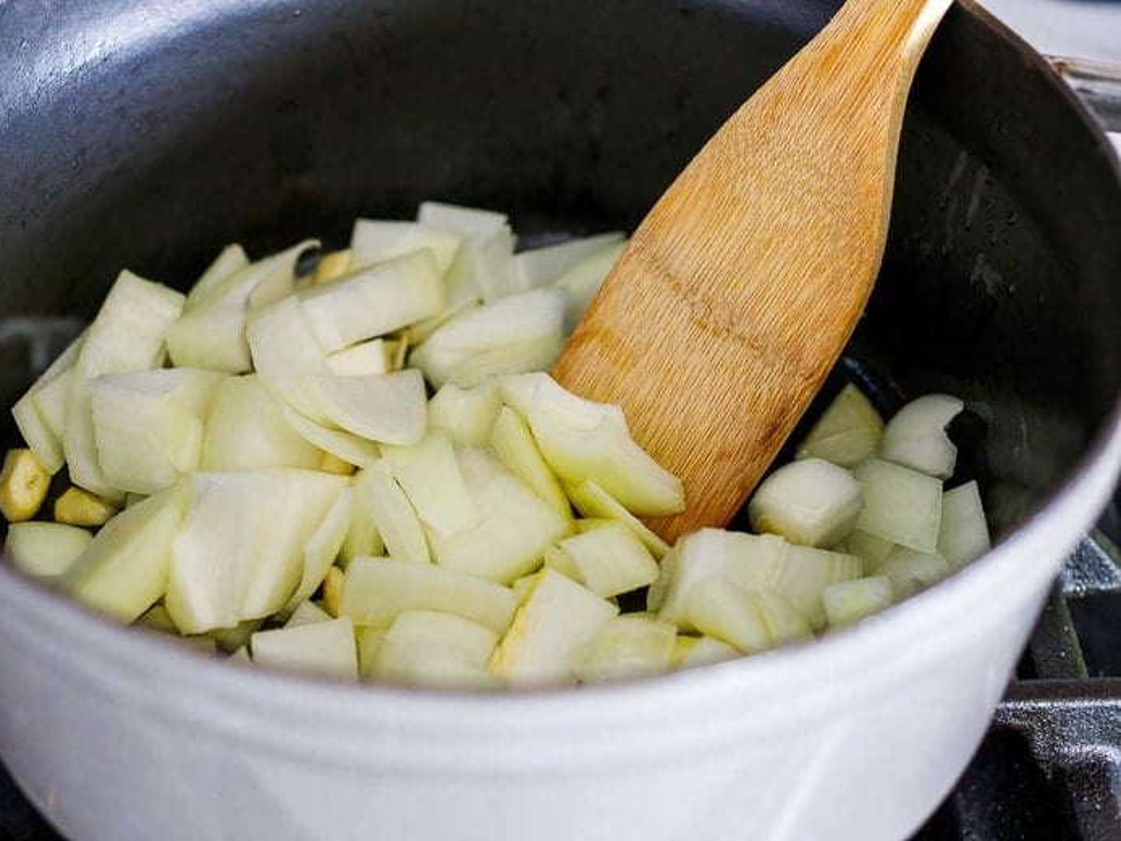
Give me the longest visible dimension of the onion piece at x=421, y=592.
Options: 0.032 m | 0.019 m
=> 0.032 m
Give me the longest visible dimension of the pale yellow onion piece at x=115, y=354.
Options: 0.006 m | 0.012 m | 0.041 m | 0.022 m
=> 0.041 m
Report the depth value at the pale yellow onion piece at x=115, y=354.
Options: 0.795 m | 0.373 m
=> 0.373 m
How far into the scene is the onion piece at x=421, y=592, counting from the camera?
Options: 0.322 m | 0.150 m | 1.493 m | 0.694 m
=> 0.322 m
How wide is the pale yellow onion piece at x=115, y=354, so I know how far to open the claw?
=> 0.016 m
